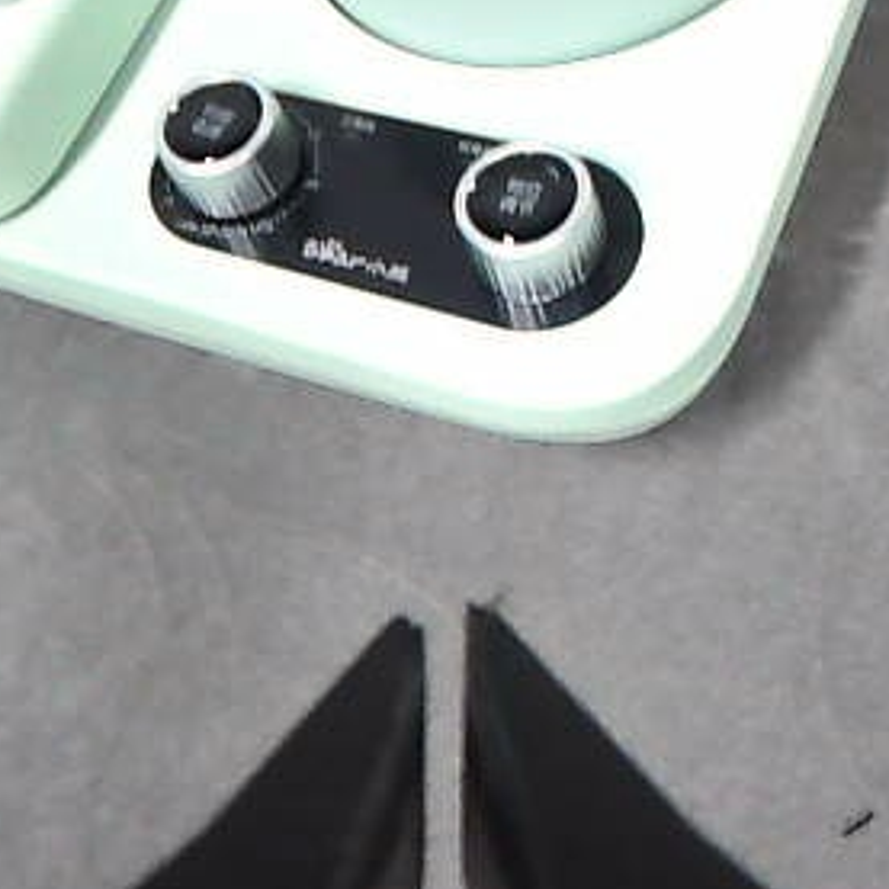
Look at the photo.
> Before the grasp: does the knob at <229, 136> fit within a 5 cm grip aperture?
Yes.
